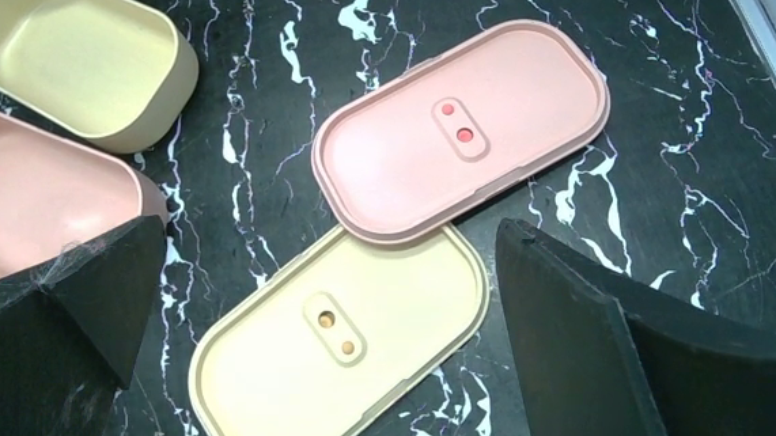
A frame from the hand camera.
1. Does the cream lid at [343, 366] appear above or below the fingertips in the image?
below
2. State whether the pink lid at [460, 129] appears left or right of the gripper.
right
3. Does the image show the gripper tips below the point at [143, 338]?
no
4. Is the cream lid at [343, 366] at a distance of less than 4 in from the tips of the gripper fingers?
no
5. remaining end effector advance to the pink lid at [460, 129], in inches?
about 6.8 in
